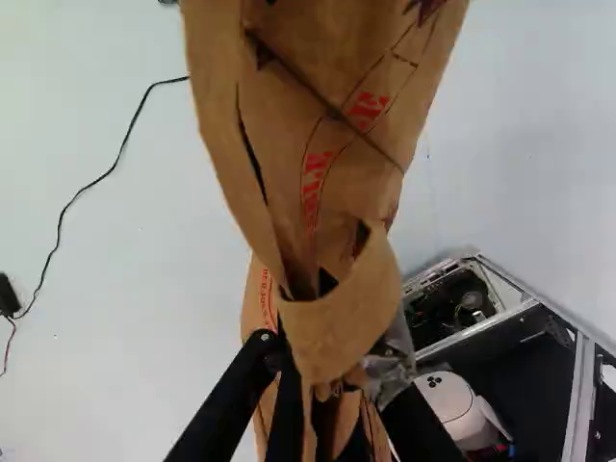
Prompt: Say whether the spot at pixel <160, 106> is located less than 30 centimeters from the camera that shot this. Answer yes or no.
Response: no

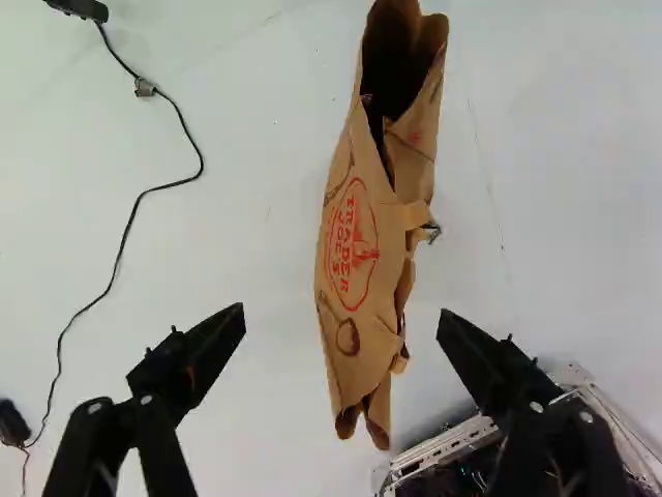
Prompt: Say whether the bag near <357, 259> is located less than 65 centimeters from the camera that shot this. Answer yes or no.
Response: yes

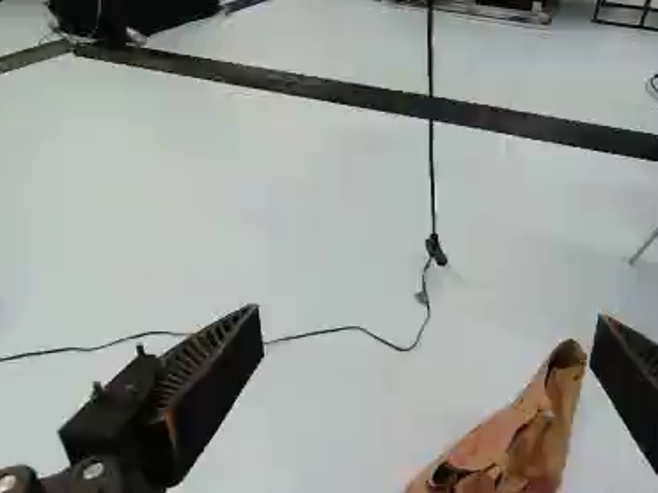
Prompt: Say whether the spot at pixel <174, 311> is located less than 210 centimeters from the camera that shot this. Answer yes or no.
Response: yes

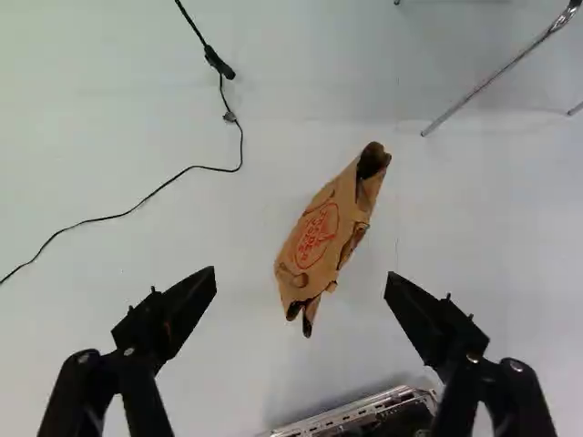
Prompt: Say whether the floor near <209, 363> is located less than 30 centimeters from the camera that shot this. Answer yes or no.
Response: no

